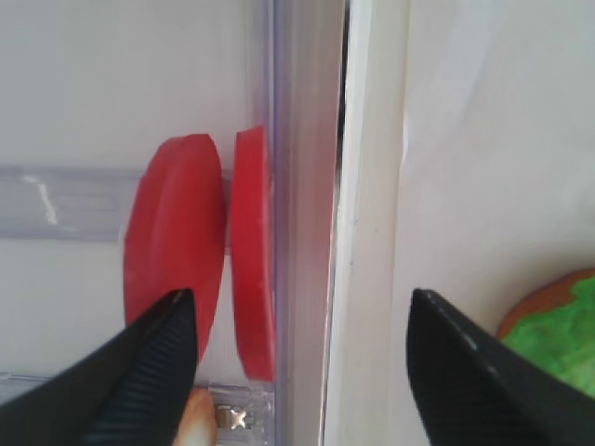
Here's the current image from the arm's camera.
Depth aside, aligning with the slices at 177,242 needs a move of 0.035 m to the left and 0.013 m up.
In the gripper's forward direction, the gap from the tips to the slices at 177,242 measures 0.012 m.
